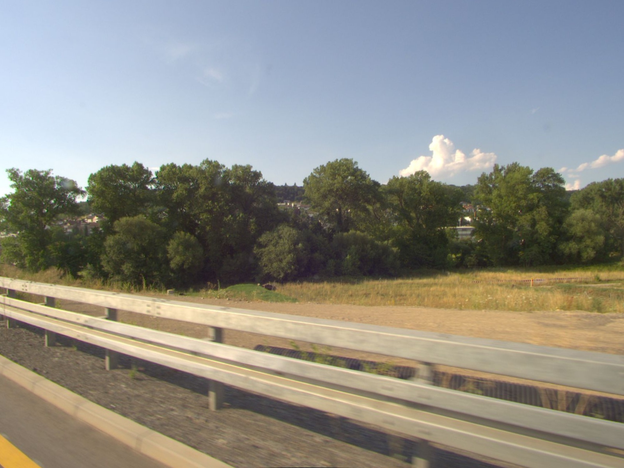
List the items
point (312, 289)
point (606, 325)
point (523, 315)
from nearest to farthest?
point (606, 325) → point (523, 315) → point (312, 289)

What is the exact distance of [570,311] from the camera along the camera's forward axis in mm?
15385

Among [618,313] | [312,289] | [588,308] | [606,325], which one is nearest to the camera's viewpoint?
[606,325]

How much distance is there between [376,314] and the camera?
12.9 m

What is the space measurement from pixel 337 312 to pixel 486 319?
4.76 meters

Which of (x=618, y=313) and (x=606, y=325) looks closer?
(x=606, y=325)

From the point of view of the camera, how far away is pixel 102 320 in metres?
11.3

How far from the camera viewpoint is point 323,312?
13.0 meters

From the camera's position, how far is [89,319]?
10.2 metres

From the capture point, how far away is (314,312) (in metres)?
13.0

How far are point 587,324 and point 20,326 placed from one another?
14.9m

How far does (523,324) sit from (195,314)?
33.9ft

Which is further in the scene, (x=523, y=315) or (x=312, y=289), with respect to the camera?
(x=312, y=289)

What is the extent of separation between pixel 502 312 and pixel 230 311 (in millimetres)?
9830

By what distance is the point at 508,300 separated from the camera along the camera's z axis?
1692 centimetres

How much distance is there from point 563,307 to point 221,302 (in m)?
13.6

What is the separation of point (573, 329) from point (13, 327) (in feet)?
45.2

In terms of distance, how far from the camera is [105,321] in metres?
11.2

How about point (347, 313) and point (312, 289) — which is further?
point (312, 289)

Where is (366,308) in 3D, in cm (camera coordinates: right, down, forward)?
(202, 266, 1421)

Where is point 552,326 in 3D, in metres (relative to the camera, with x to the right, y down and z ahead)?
(7.15, 2.64, 11.53)

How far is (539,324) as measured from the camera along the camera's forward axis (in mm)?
11699

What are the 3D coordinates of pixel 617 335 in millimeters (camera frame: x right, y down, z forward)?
(8300, 2640, 10541)
